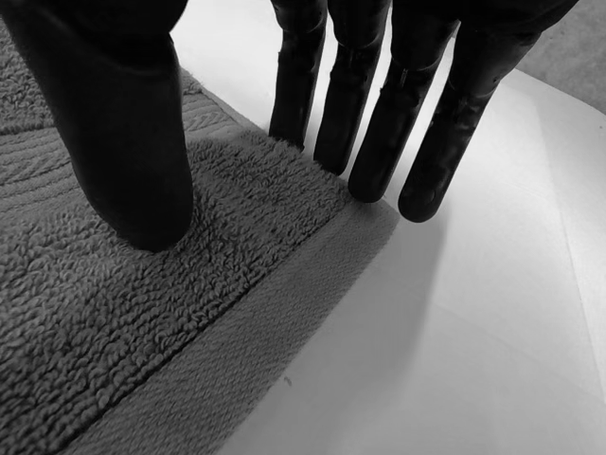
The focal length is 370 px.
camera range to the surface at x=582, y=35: 19.2 in.
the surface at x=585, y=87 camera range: 20.2 in.
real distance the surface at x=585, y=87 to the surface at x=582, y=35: 2.7 in.
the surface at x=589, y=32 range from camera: 19.0 in.
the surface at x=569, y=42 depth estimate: 19.5 in.
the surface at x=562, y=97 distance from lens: 19.5 in.
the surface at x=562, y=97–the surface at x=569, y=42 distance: 2.9 in.
